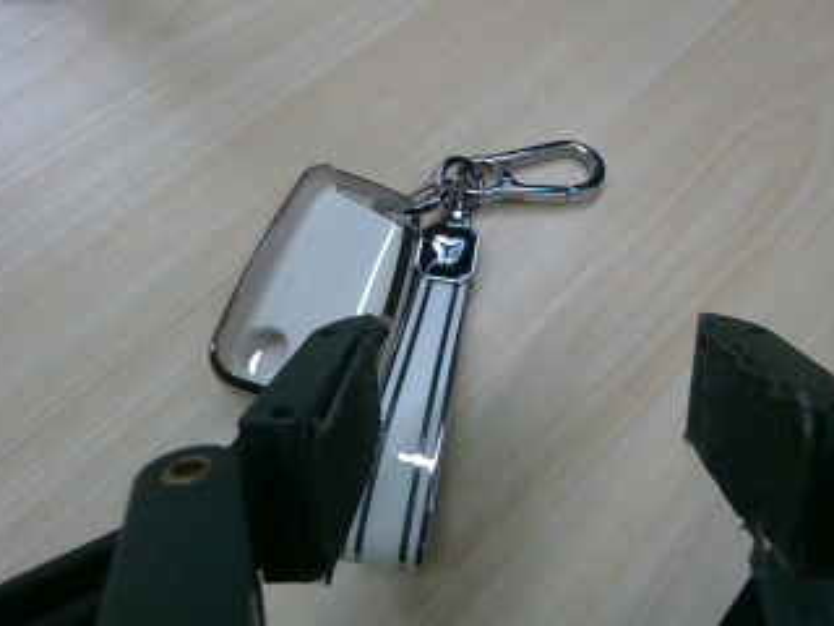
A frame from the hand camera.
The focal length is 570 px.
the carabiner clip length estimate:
4 cm
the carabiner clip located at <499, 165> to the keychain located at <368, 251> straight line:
5 cm
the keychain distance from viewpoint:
15 cm
